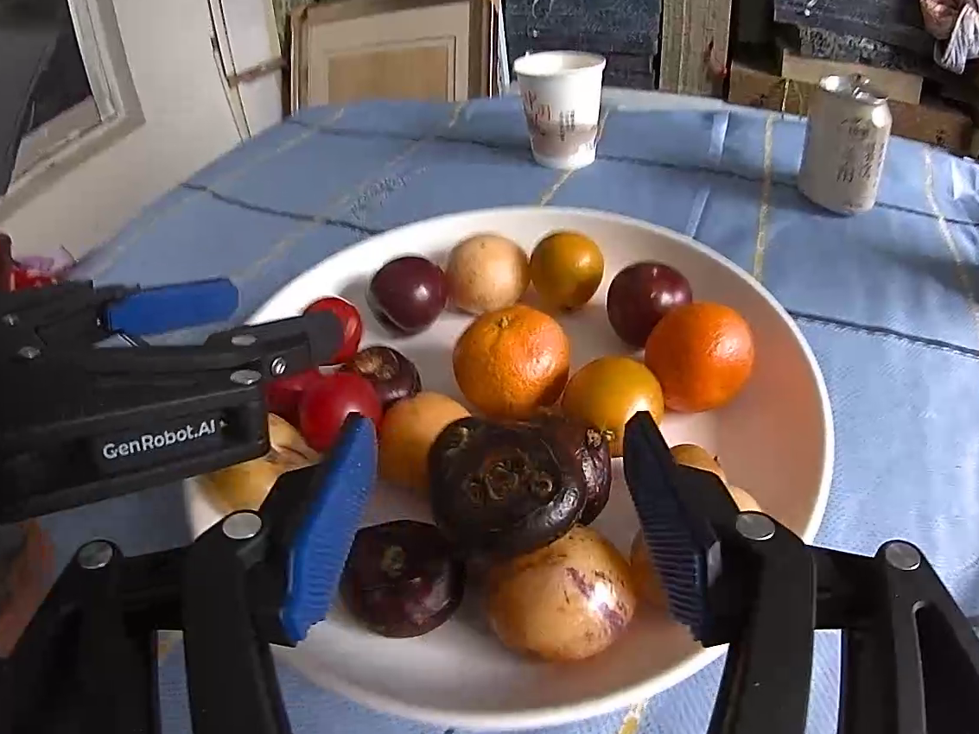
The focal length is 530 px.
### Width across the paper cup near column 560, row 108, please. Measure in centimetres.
approximately 6.4cm

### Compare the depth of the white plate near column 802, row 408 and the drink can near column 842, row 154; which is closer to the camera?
the white plate

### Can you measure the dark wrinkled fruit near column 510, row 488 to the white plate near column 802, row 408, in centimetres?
approximately 11.8cm

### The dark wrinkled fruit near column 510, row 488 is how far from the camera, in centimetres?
approximately 13.4cm

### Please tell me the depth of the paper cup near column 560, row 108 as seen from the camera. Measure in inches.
approximately 15.4in

